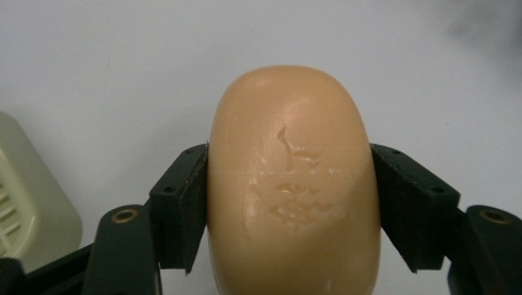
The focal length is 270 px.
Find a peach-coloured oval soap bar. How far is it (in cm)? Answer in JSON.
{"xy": [294, 223], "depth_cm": 7.3}
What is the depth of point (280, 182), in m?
0.08
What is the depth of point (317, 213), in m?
0.07
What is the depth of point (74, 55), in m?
0.20
